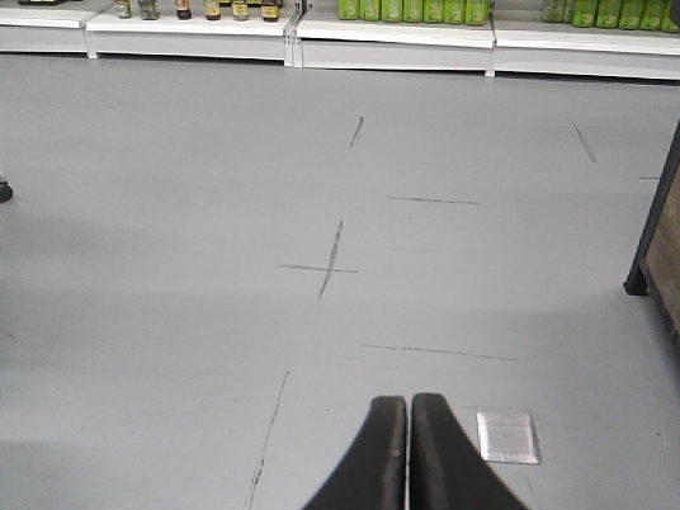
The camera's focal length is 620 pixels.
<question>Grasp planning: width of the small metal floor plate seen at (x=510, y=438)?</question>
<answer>11.5 centimeters</answer>
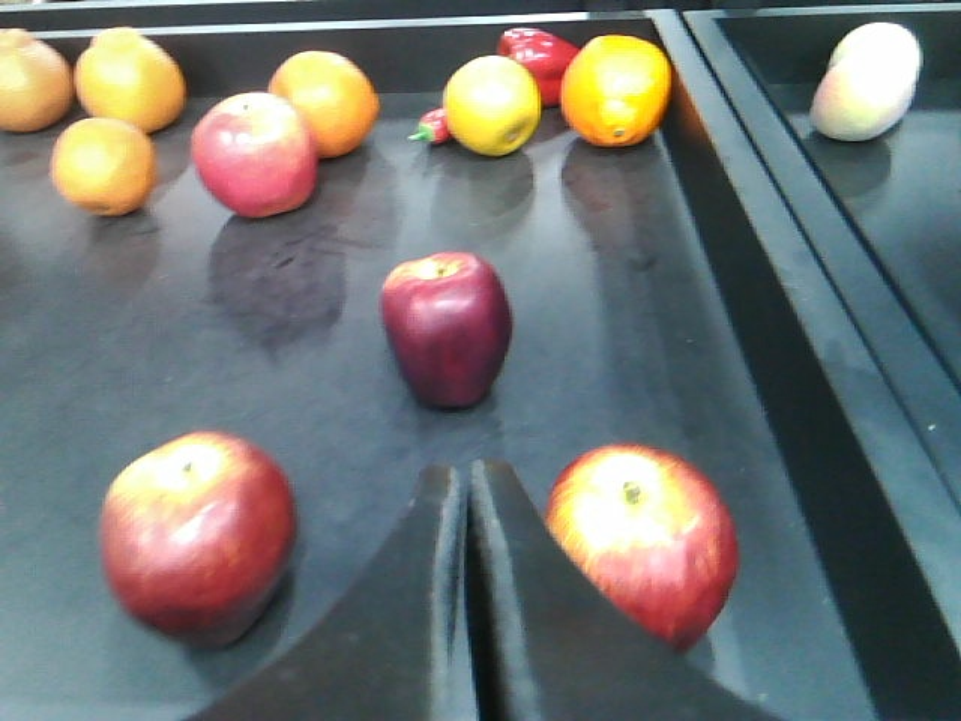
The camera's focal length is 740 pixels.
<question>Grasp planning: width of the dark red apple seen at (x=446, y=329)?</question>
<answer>6.9 centimeters</answer>
